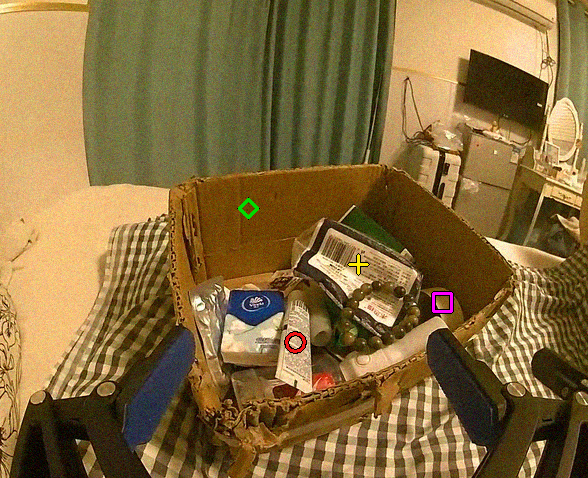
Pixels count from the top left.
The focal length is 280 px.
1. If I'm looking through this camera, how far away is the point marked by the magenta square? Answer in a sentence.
The distance between the lens and the point marked by the magenta square is 250 mm.
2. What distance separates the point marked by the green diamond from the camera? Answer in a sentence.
The distance between the camera and the point marked by the green diamond comes out to 306 mm.
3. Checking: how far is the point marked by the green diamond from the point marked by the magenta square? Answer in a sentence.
The straight-line distance between the point marked by the green diamond and the point marked by the magenta square is 227 mm.
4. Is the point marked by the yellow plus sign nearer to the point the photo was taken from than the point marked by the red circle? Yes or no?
No.
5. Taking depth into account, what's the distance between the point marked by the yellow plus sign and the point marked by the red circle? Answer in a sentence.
In the real scene, the point marked by the yellow plus sign and the point marked by the red circle are separated by 105 mm, point to point.
